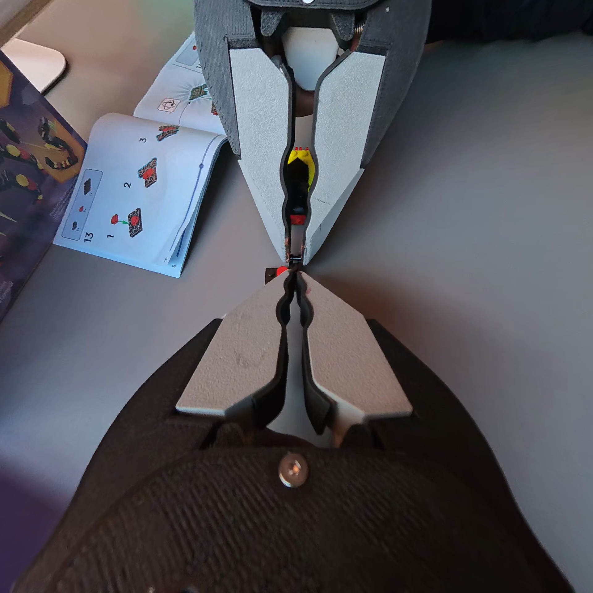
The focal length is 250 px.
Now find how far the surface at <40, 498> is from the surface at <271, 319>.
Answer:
16.5 centimeters
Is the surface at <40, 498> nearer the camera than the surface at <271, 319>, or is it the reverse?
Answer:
the surface at <271, 319>
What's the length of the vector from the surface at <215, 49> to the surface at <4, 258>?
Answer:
17.8 centimeters
